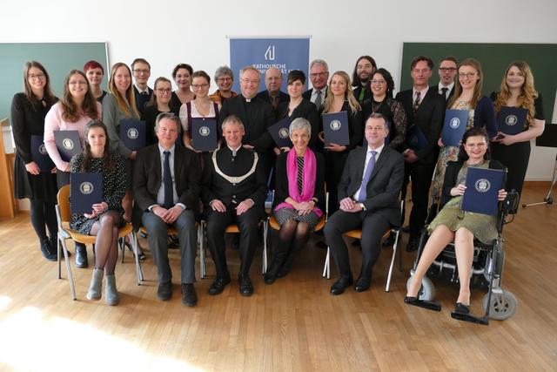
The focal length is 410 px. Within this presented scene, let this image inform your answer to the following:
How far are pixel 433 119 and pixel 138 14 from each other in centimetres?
447

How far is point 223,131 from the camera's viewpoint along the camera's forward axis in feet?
11.3

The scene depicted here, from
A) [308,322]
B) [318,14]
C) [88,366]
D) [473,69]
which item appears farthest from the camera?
[318,14]

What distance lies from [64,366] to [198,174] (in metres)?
1.67

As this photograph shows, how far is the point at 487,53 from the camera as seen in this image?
6098 mm

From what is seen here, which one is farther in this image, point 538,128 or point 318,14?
point 318,14

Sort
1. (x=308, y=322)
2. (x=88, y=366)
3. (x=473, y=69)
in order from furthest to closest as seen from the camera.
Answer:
(x=473, y=69), (x=308, y=322), (x=88, y=366)

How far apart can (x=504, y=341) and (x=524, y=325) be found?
0.32 m

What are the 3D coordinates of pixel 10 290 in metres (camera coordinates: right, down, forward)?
(-2.13, 0.83, 3.27)

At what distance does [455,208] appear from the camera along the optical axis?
3082mm

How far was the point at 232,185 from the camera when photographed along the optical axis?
3.46m

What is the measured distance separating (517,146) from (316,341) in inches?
104

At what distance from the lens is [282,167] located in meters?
3.54

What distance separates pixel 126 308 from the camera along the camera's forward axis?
303 cm

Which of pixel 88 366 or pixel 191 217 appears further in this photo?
pixel 191 217

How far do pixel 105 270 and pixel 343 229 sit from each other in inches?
74.5

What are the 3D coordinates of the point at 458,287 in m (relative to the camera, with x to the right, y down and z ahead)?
(1.48, 0.84, 3.39)

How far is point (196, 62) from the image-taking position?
6125mm

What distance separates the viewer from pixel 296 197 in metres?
3.53

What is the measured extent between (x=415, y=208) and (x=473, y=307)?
4.07ft

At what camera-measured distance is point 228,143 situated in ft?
11.3

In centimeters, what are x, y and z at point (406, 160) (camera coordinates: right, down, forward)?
(121, -24, 388)

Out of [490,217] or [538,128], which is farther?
[538,128]
